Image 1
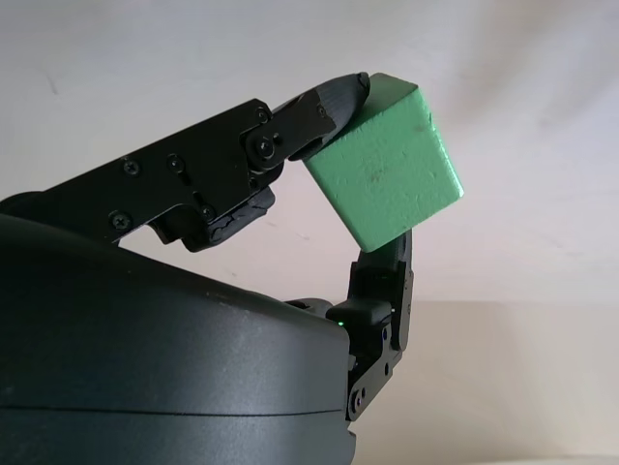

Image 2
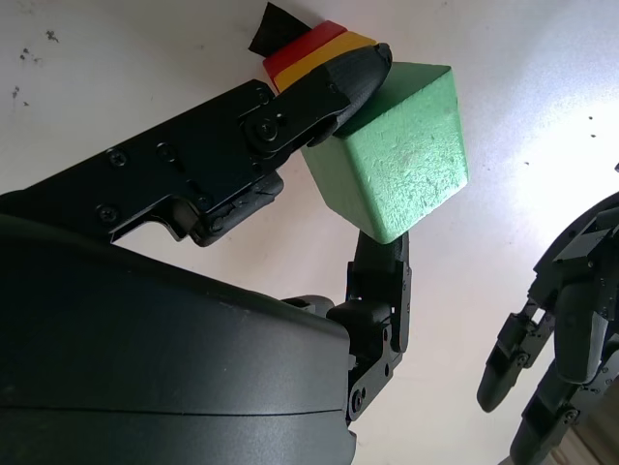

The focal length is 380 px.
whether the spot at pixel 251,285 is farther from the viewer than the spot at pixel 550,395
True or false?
true

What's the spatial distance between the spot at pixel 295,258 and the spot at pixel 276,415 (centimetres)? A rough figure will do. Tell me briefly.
About 27 cm.

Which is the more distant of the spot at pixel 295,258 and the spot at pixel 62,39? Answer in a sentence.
My answer is the spot at pixel 295,258.

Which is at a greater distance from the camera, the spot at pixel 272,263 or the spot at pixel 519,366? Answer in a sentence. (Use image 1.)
The spot at pixel 519,366 is the farther one.

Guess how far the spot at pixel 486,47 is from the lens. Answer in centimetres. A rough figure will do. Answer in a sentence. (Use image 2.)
It's roughly 27 cm from the lens.

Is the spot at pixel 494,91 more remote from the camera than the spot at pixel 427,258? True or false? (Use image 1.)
false

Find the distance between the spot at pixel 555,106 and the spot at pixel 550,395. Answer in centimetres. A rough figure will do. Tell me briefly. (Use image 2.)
Around 23 cm, point to point.

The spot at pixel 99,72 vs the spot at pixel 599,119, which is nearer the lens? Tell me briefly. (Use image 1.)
The spot at pixel 99,72, I think.

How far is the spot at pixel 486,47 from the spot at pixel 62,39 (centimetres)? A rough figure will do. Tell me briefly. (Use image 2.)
Around 27 cm.

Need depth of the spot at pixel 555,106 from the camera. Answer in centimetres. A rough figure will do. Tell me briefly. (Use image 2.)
31 cm, roughly.

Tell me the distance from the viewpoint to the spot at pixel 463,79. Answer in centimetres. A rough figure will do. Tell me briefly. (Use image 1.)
Somewhere near 28 cm.

